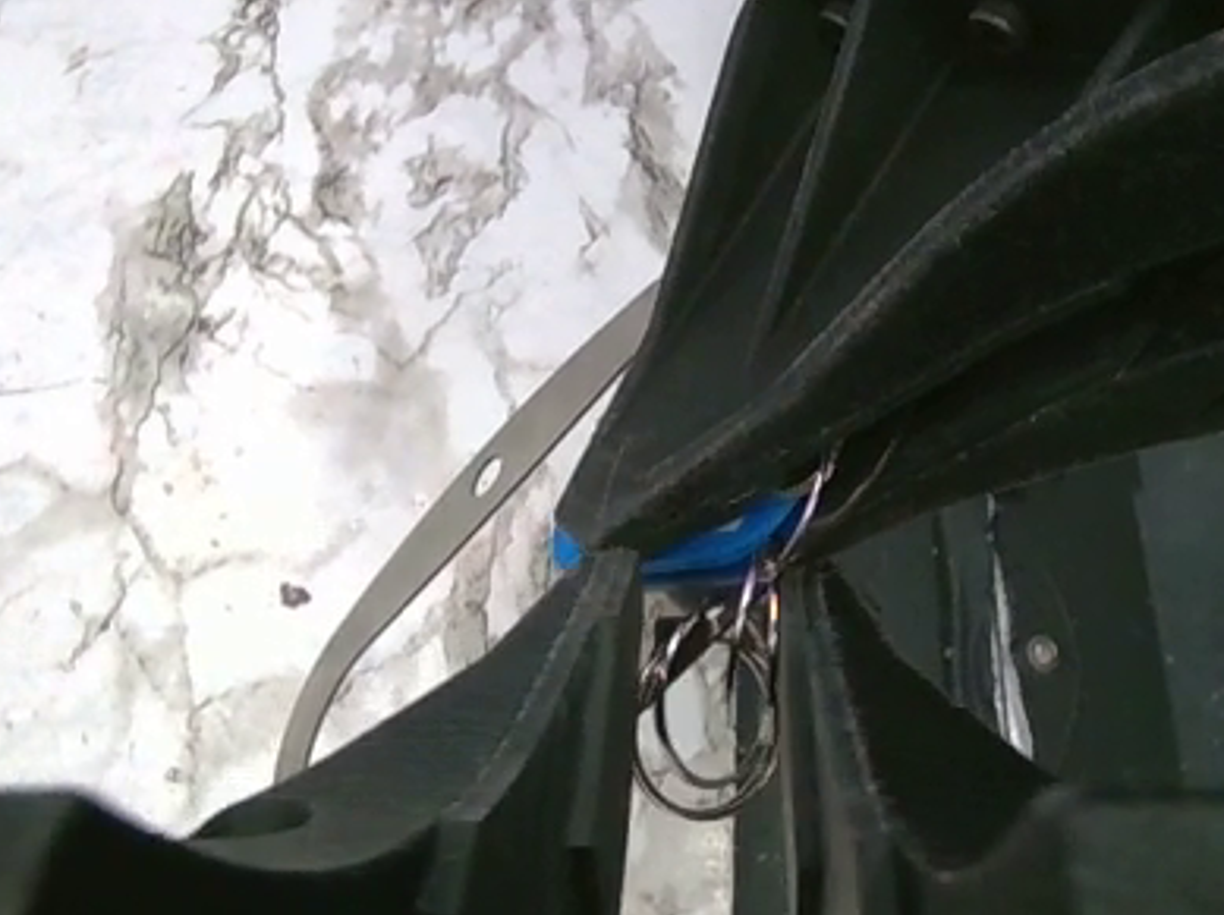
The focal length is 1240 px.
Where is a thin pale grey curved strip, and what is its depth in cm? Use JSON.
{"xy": [508, 463], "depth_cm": 41.2}
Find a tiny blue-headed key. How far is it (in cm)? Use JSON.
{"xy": [715, 558], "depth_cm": 14.7}
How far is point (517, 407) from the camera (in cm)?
42.9
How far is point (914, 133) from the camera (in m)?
0.14
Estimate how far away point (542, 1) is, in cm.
52.9
